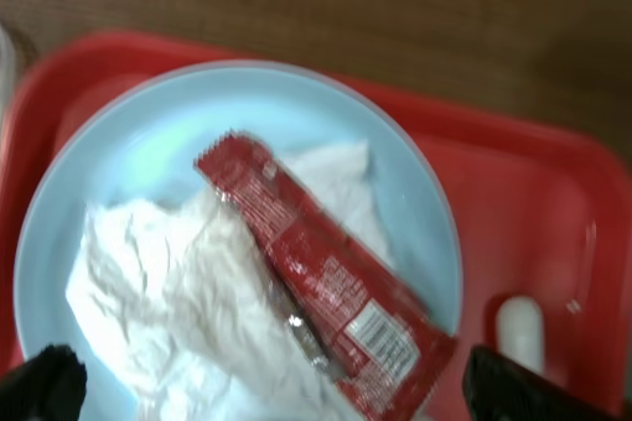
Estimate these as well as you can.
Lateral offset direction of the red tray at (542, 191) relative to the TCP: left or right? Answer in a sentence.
To bring the tool in line with the red tray, nudge it right.

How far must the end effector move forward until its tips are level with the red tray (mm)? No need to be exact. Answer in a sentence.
The approach depth from the fingertips to the red tray is about 120 millimeters.

